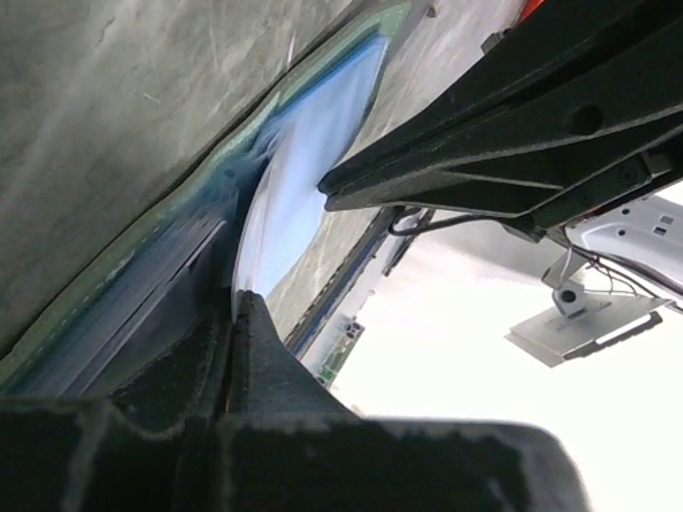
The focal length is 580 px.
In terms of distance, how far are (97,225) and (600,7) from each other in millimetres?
140

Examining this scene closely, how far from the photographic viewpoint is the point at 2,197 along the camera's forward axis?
71mm

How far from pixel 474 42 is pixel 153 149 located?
1.211 feet

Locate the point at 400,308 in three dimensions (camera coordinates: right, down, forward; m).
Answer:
(0.140, 0.130, 1.469)

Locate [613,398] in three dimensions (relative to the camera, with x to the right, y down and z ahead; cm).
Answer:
(60.2, 31.8, 139.1)

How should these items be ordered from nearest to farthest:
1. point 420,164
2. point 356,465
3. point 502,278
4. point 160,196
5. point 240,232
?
point 356,465 → point 160,196 → point 240,232 → point 420,164 → point 502,278

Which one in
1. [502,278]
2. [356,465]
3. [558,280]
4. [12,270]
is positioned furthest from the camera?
[502,278]

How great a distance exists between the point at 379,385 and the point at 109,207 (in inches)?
58.47

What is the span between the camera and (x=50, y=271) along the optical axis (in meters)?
0.091

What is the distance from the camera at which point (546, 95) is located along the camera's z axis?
6.65 inches

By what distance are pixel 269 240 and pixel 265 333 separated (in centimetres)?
7.1

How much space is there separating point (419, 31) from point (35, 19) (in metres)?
0.205

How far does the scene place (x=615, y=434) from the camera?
1415mm

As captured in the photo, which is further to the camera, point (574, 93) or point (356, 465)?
point (574, 93)

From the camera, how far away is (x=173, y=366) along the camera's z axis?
92 millimetres

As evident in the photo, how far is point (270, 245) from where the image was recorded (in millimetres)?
182

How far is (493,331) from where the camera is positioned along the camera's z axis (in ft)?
4.673

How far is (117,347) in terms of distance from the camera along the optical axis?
0.380 feet

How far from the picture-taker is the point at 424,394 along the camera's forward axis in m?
1.515

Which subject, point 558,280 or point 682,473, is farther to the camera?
point 682,473

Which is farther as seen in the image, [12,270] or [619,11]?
[619,11]

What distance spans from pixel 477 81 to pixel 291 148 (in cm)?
6.1

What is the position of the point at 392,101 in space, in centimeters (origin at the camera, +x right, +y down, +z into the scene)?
(2.3, -7.2, 27.2)
